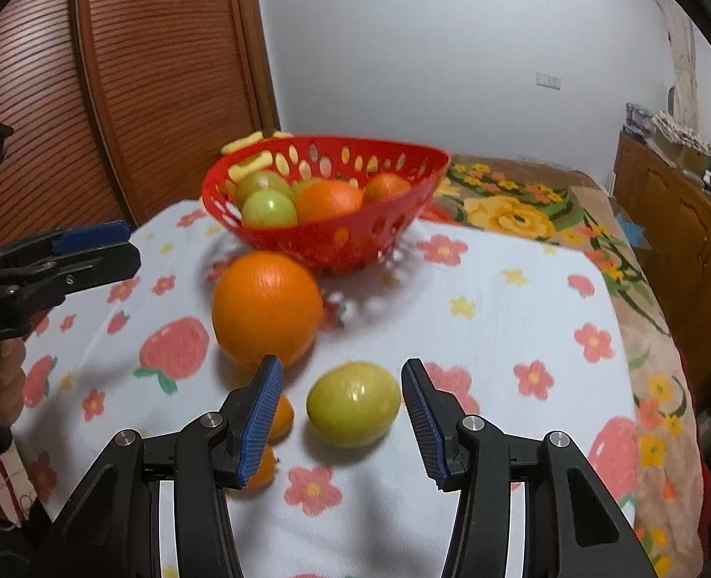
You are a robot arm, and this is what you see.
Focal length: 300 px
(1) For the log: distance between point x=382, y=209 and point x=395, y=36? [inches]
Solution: 78.4 in
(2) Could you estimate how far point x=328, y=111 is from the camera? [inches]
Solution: 76.1 in
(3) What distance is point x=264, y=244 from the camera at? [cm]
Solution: 21.6 cm
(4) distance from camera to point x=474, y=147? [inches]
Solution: 71.0 in
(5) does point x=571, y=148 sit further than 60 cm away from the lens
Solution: Yes
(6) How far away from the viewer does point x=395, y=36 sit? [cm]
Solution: 142.2 cm
